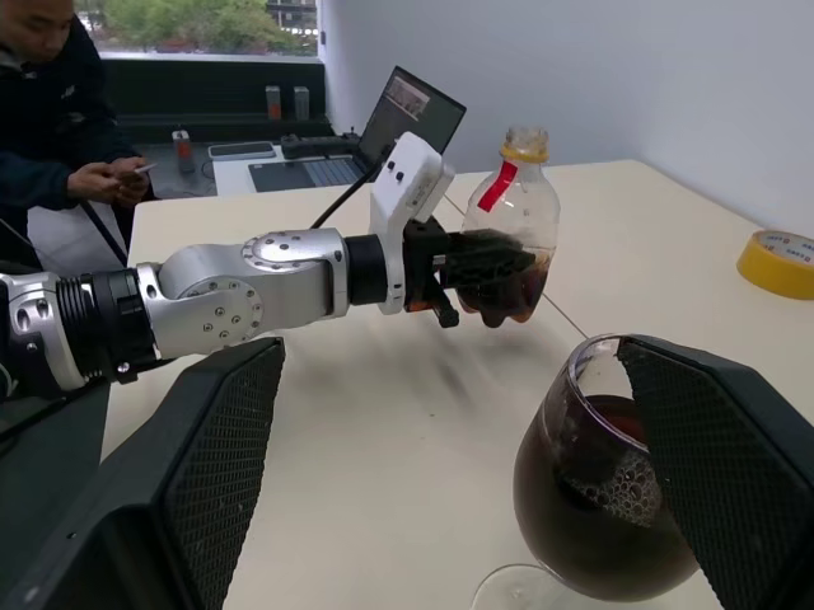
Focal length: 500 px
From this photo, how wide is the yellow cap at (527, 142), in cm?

about 3.0 centimeters

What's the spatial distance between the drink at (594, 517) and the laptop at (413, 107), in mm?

about 882 millimeters

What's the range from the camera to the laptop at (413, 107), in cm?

about 93.2 centimeters

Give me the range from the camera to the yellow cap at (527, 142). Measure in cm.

about 32.8 centimeters

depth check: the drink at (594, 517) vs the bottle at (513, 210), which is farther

the bottle

